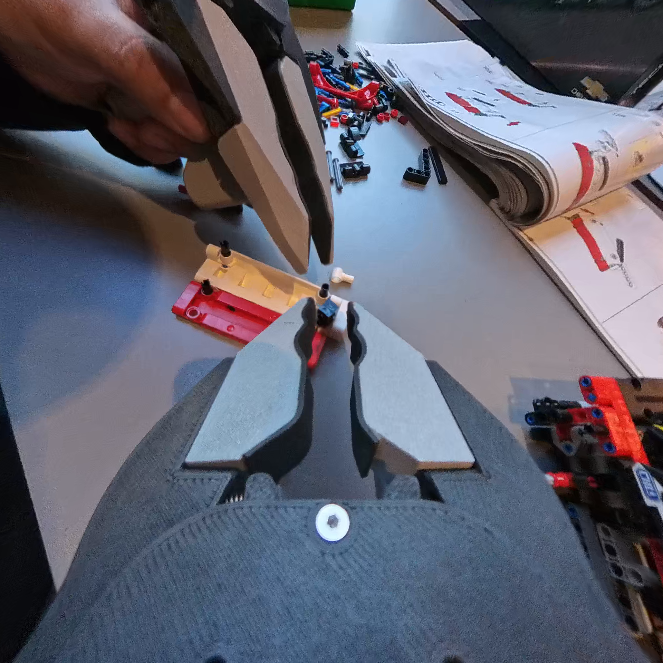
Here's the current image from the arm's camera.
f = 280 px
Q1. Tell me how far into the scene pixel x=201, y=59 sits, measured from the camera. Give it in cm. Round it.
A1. About 9 centimetres.

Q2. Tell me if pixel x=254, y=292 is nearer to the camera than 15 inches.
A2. Yes.

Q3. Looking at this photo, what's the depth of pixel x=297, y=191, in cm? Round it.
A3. About 13 centimetres.

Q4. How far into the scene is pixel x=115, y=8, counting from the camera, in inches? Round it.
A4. About 4 inches.

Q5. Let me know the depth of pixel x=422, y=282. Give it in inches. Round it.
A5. About 8 inches.

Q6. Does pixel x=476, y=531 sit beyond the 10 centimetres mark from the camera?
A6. No.

